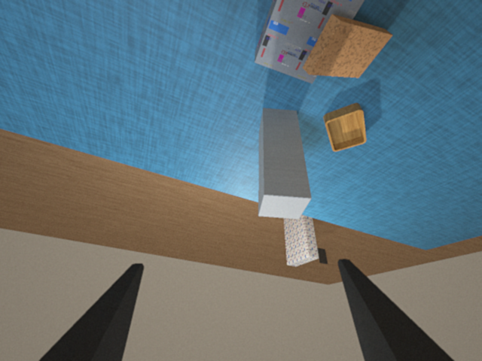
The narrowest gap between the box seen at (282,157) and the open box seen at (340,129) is 57 mm.
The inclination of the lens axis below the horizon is 37 deg.
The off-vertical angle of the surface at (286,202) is 90 deg.
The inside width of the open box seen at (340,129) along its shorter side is 60 mm.
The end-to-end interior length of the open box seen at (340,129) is 86 mm.
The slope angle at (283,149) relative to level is 90 deg.
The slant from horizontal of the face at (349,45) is 30 deg.
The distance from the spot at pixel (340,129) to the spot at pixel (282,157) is 194 mm.
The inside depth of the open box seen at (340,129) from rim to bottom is 19 mm.
